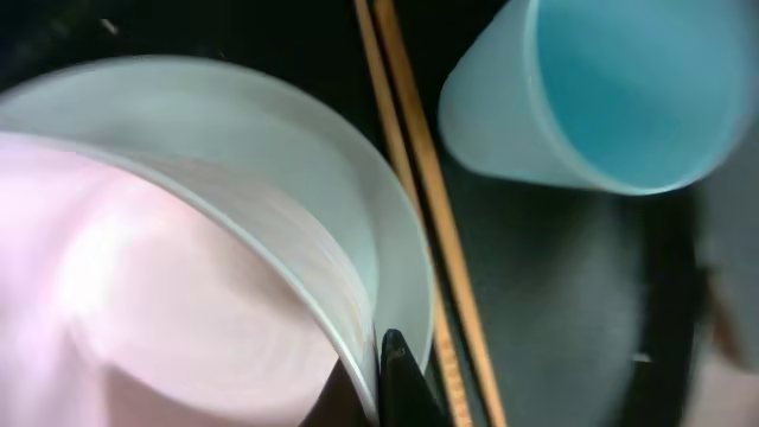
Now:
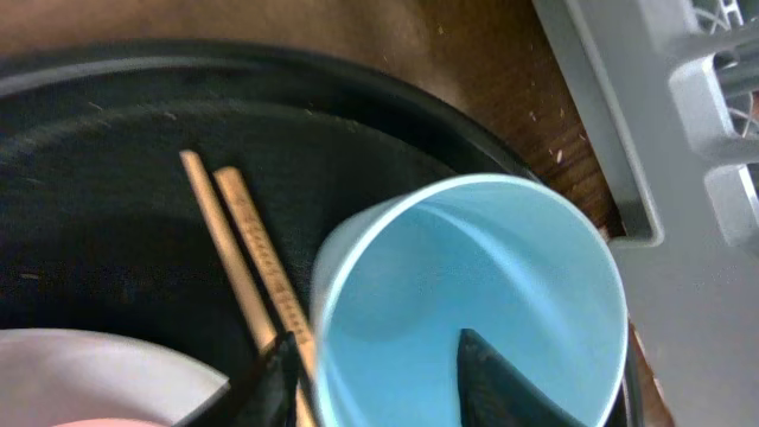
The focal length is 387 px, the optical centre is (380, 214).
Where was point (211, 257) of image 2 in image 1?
[365, 79]
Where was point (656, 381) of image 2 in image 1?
[711, 281]
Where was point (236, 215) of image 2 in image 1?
[390, 47]
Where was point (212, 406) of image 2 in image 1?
on the gripper
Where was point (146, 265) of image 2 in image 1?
[316, 74]
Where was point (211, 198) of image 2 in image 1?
[372, 30]
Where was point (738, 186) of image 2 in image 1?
out of view
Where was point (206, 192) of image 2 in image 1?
[369, 25]
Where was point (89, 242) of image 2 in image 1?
[277, 47]
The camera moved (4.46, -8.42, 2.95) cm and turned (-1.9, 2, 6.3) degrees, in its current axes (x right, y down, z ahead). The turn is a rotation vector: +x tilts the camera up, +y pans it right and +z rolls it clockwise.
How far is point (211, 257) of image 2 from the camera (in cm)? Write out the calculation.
In image 1: (365, 79)
Lens distortion: small
Corrected for the turn = (365, 79) rotated by (1.9, -2, -6.3) degrees = (336, 67)
Shift in y = 67 - 257 = -190 px
Pixels from centre = 67 - 214 = -147 px
Depth = (focal length · move down - pixels from centre · move ahead) / shift = (387 · (-8.42) - (-147) · 2.95) / (-190) = (-3258.54 - (-433.65)) / (-190) = -2824.89 / (-190) = 14.9 cm
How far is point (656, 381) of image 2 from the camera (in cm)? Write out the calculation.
In image 1: (711, 281)
Lens distortion: small
Corrected for the turn = (711, 281) rotated by (1.9, -2, -6.3) degrees = (692, 231)
Shift in y = 231 - 381 = -150 px
Pixels from centre = 231 - 214 = 17 px
Depth = (focal length · move down - pixels from centre · move ahead) / shift = (387 · (-8.42) - 17 · 2.95) / (-150) = (-3258.54 - 50.15) / (-150) = -3308.69 / (-150) = 22.1 cm
